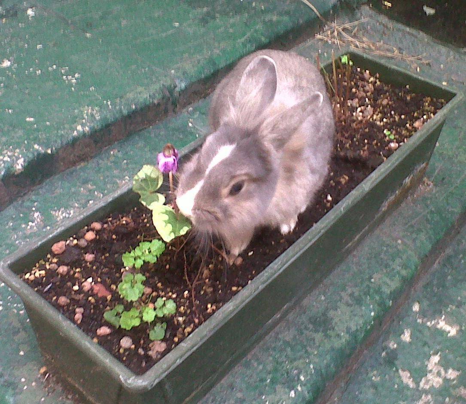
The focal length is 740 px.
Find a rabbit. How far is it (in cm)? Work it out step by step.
Pixel: (259, 150)
Opposite edges: (220, 238), (302, 56)
Size in pixels = sqrt((302 - 220)^2 + (238 - 56)^2) = 200 px
Physical size ≈ 21.0 cm
Distance = focal length * physical size / size in pixels = 740 * 21.0 / 200 = 77.7 cm
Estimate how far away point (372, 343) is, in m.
0.929
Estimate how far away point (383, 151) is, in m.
0.977
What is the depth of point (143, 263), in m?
0.809
